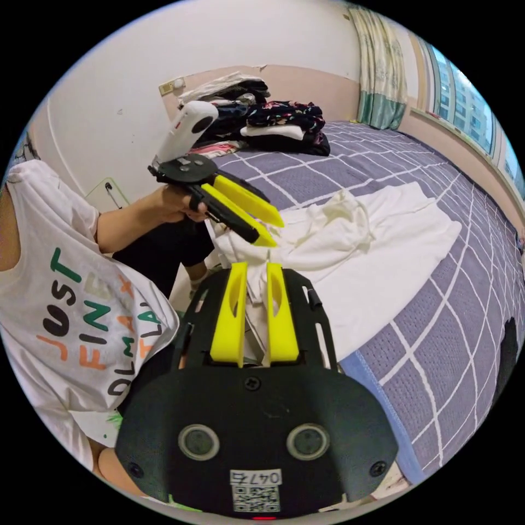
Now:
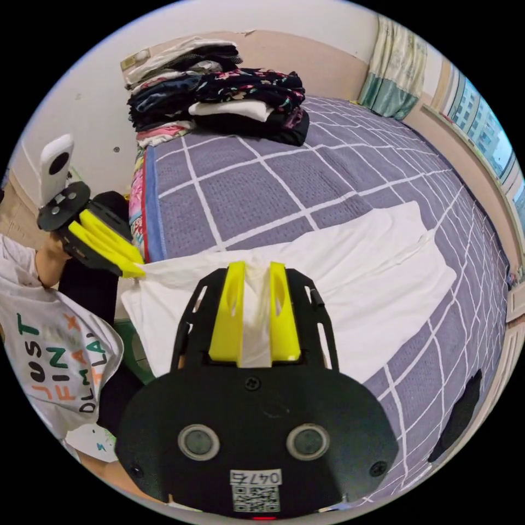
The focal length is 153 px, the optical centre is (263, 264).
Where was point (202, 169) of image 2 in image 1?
[266, 170]
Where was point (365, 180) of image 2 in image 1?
[377, 173]
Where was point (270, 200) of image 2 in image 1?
[321, 184]
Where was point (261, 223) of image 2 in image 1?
[320, 195]
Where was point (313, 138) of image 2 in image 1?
[334, 150]
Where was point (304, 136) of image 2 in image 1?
[329, 149]
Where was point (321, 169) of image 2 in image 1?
[347, 168]
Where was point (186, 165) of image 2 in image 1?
[251, 168]
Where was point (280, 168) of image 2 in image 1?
[319, 169]
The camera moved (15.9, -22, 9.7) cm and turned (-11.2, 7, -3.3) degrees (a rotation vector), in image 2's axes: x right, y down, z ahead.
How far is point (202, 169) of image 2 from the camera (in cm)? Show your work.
Match in image 1: (266, 170)
Lens distortion: too large to triangulate
Depth by eye ≈ 39.9 cm
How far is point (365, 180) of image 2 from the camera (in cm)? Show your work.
Match in image 1: (377, 173)
Lens distortion: too large to triangulate
Depth by eye ≈ 40.8 cm
